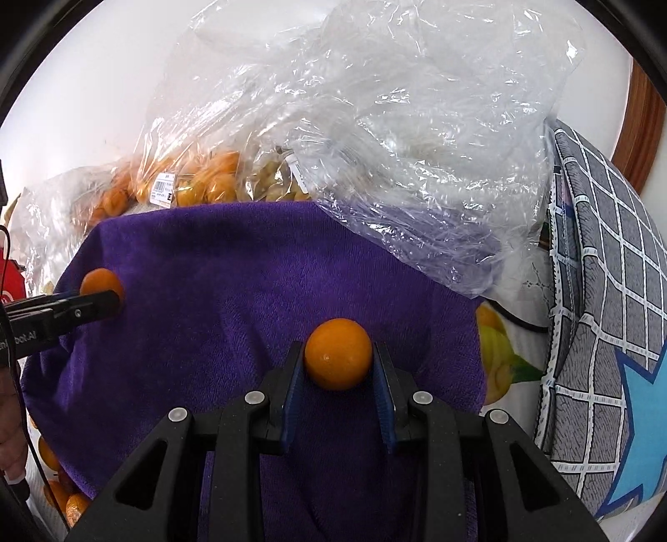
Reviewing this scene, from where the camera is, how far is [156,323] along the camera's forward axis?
5.75 inches

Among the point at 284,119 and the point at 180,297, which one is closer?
the point at 180,297

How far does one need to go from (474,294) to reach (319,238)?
9.5 cm

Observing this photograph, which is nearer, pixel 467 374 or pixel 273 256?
pixel 467 374

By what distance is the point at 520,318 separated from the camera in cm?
13.9

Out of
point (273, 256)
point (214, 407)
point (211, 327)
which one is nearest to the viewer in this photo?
point (214, 407)

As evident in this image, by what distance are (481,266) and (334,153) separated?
117 mm

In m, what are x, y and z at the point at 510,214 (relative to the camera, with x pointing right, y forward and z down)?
(0.097, 0.118, -0.040)

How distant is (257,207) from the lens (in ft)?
0.519

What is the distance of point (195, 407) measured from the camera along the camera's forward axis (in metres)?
0.114

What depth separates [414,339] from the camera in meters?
0.127

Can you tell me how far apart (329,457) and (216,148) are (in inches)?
11.13

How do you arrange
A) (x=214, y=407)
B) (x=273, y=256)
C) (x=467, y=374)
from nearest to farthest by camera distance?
(x=467, y=374)
(x=214, y=407)
(x=273, y=256)

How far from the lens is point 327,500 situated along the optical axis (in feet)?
0.279

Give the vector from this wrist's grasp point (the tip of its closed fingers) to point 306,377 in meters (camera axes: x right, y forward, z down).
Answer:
(-0.017, -0.008, 0.009)

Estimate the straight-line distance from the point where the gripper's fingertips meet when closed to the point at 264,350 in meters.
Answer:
0.041

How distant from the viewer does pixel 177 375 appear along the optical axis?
4.92 inches

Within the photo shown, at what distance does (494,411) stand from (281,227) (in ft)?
0.495

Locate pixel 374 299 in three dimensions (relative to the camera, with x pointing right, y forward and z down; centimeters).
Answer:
(2.0, 14.4, 0.9)

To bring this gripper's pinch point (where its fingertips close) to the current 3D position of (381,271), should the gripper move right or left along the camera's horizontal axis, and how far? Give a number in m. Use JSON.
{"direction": "right", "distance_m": 0.023}

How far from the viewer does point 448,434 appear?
2.31 inches

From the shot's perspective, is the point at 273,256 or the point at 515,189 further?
the point at 273,256

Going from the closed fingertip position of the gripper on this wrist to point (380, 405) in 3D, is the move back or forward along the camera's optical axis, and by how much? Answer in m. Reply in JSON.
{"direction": "back", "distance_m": 0.043}

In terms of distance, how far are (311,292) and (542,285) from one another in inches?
6.69

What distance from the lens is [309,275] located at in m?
0.159

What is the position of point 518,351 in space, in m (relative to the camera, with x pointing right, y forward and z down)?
(0.112, 0.128, 0.042)

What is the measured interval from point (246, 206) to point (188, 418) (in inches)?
5.34
